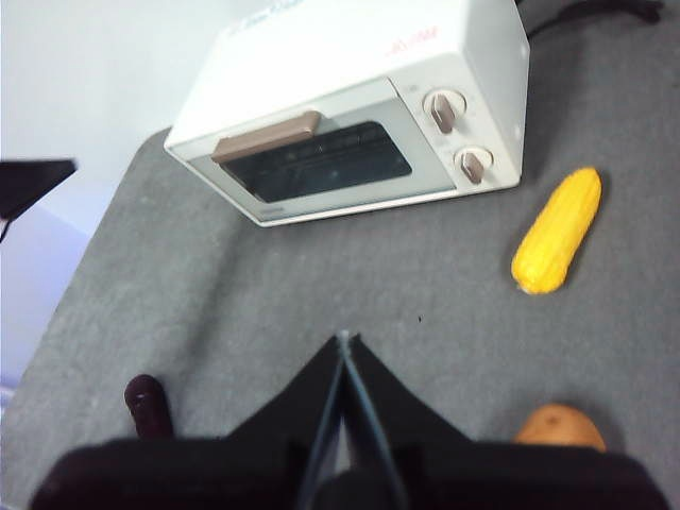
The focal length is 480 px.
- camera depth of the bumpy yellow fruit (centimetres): 41.8
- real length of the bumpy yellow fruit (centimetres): 13.2
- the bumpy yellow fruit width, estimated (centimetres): 4.1
